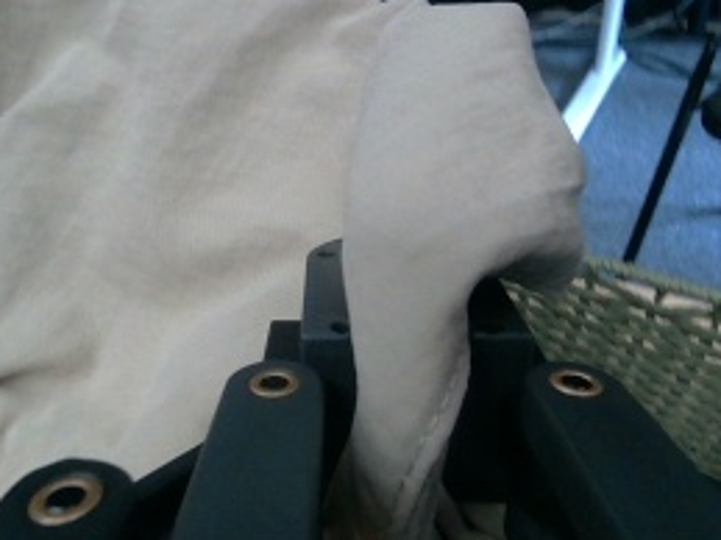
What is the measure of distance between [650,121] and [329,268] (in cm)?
167.1

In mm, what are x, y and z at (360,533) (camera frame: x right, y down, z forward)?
(0, 34, 79)

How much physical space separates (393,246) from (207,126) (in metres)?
0.097

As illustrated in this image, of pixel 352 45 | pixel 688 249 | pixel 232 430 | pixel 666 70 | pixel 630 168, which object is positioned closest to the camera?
pixel 232 430

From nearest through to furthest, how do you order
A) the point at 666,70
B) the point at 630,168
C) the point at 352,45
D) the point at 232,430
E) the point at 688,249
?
the point at 232,430 < the point at 352,45 < the point at 688,249 < the point at 630,168 < the point at 666,70

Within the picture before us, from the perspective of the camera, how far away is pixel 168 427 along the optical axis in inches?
4.67

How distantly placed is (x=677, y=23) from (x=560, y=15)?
34.7cm

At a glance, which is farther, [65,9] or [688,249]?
[688,249]

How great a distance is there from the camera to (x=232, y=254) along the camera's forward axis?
0.147m

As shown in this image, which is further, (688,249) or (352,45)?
(688,249)

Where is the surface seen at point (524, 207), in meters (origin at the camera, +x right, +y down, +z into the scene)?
(0.021, -0.008, 0.077)

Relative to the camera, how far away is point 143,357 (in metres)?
0.148

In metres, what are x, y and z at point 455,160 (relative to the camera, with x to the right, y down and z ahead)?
(0.012, -0.014, 0.078)

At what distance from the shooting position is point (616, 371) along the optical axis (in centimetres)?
29.1

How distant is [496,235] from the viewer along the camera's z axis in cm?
7.6

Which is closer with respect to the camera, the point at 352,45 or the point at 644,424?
the point at 644,424

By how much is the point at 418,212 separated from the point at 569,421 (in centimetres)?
3.0

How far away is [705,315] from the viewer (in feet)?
0.806

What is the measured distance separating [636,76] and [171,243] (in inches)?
72.15

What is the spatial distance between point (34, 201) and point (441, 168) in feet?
0.432

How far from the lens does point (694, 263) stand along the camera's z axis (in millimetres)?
1215

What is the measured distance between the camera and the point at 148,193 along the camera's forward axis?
0.527ft

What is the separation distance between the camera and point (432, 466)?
0.077m
